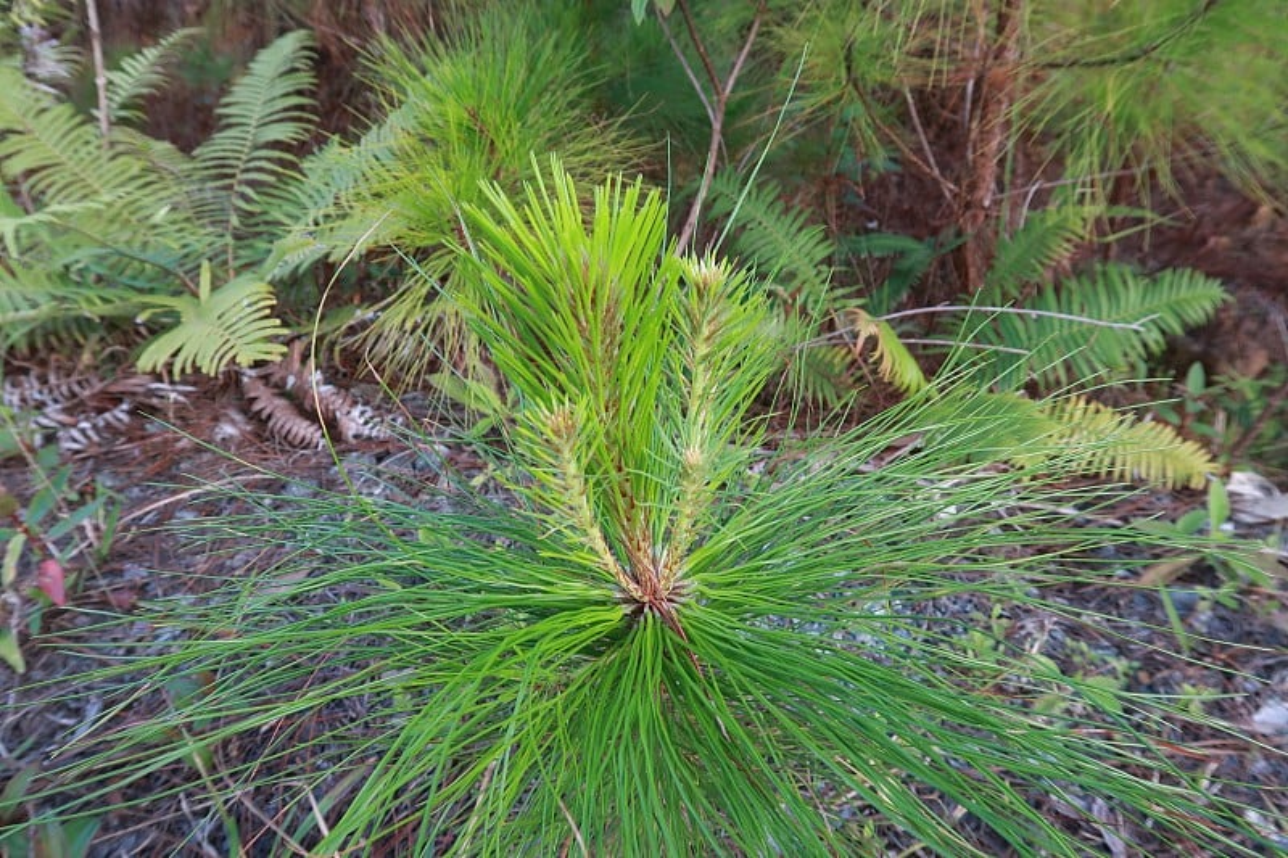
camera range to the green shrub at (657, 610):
50.5 centimeters.
